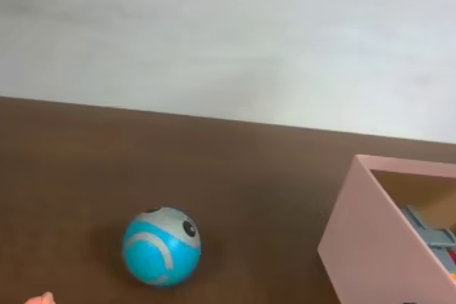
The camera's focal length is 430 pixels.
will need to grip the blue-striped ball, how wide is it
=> 5.5 cm
